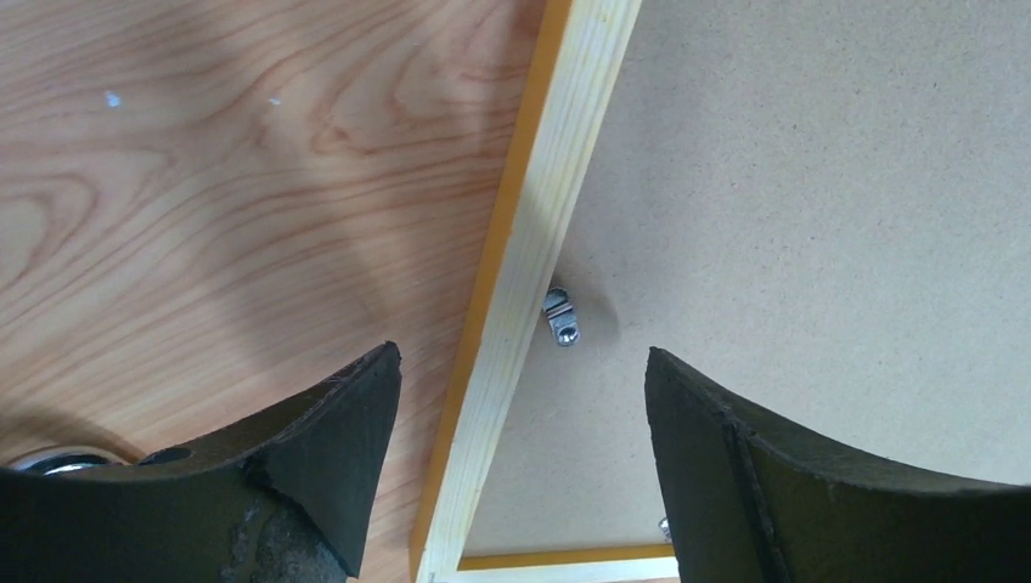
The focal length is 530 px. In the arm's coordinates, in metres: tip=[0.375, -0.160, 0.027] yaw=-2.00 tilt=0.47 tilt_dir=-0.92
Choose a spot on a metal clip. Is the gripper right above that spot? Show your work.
Metal clip: pixel (559, 315)
Spot straight below the gripper: (520, 357)
Gap right in the picture: about 0.012 m
Gap up in the picture: about 0.010 m
Picture right, in the arm's axes = (cos(yaw), sin(yaw)) = (cos(-2.00), sin(-2.00)) = (-0.416, -0.909)
Picture up, in the arm's axes = (-sin(yaw), cos(yaw)) = (0.909, -0.416)
Move = gap right * picture right + gap up * picture up = 0.012 * (-0.416, -0.909) + 0.010 * (0.909, -0.416) = (0.004, -0.015) m
Goal = tip + move = (0.375, -0.160) + (0.004, -0.015) = (0.379, -0.175) m
Length of the move = sqrt(0.004^2 + (-0.015)^2) = 0.016 m
Lined up (within 0.02 m)? 0.016 < 0.02, so yes
